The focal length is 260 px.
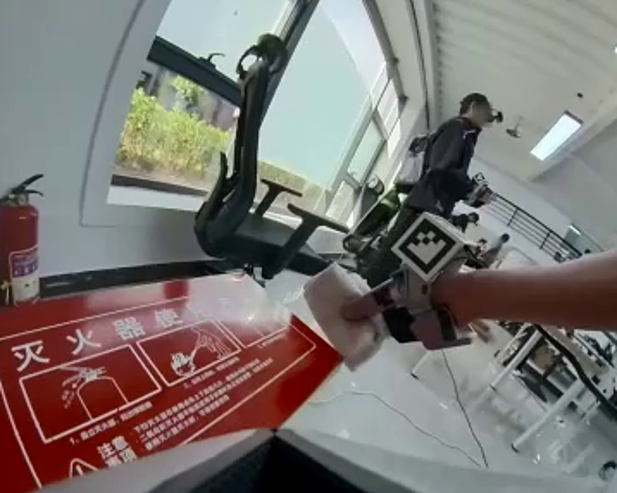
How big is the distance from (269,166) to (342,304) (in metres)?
1.939

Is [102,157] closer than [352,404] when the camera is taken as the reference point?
Yes

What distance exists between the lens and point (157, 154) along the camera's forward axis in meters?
1.280

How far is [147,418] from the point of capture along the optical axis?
12.1 cm

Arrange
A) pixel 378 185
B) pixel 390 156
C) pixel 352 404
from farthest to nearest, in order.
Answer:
pixel 390 156, pixel 378 185, pixel 352 404

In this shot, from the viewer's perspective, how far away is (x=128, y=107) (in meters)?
0.756

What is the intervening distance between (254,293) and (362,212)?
2.663 meters

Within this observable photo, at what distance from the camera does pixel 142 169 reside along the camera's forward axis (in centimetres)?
123.7

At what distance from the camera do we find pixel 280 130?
2016 mm

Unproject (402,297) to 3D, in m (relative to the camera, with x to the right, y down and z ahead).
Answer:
(0.124, 0.063, 0.332)

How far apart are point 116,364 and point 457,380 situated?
7.793ft

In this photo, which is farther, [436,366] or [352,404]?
[436,366]

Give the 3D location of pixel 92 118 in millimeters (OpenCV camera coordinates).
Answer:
(-683, -465, 671)

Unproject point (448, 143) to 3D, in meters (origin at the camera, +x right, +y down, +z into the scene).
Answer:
(0.853, -0.643, 1.525)

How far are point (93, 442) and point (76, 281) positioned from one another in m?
1.076

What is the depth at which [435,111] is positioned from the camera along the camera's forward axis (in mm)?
3903

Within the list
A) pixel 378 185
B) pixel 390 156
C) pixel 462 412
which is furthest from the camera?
pixel 390 156

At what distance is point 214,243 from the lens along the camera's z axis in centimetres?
93.1

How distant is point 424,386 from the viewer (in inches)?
57.20

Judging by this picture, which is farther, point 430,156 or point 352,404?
point 430,156

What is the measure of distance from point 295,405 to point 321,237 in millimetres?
2674

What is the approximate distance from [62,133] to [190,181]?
0.928 m

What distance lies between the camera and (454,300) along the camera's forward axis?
0.963 feet
